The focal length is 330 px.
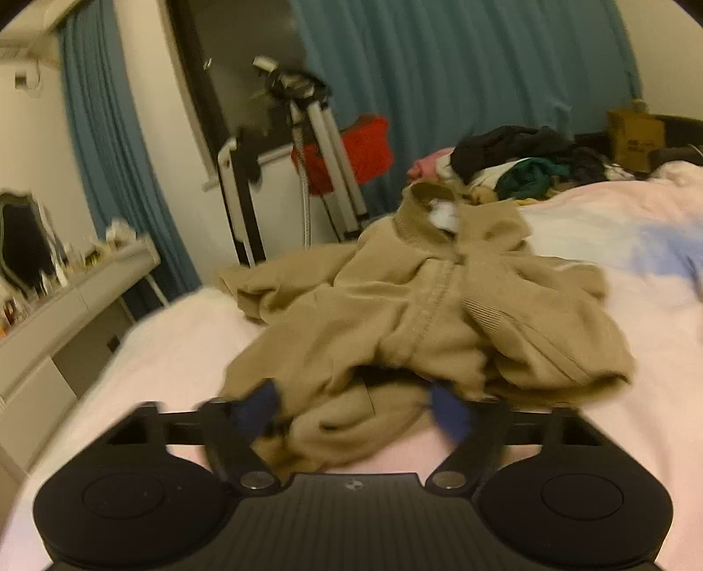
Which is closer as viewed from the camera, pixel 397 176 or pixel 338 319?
pixel 338 319

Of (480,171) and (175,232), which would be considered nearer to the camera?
(480,171)

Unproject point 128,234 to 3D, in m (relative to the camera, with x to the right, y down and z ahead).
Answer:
(-1.138, -0.344, 1.305)

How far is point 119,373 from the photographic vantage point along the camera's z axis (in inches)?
11.89

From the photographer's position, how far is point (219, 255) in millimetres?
1558

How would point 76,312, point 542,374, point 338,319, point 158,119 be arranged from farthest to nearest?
point 158,119 > point 76,312 > point 338,319 > point 542,374

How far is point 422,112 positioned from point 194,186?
1.121m

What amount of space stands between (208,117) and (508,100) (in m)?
1.387

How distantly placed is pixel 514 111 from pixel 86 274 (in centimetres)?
180.6

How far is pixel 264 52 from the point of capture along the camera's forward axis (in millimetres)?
1167

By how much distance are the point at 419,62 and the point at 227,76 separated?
3.070 ft

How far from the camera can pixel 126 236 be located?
4.253 ft

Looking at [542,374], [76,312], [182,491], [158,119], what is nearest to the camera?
[182,491]

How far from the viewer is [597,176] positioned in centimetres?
77.5

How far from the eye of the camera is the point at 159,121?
1.231 metres

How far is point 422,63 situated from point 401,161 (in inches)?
16.94

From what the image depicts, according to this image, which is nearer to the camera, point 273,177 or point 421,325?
point 421,325

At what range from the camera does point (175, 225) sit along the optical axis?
1476 mm

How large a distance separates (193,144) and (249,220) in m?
0.766

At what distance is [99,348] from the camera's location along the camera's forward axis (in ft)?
4.225

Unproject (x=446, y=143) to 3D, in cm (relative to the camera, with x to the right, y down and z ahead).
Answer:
(35.7, -63.4, 115.2)

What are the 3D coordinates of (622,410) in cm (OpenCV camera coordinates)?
(12.6, 5.1, 11.0)

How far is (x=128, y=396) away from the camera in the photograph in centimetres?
25.9
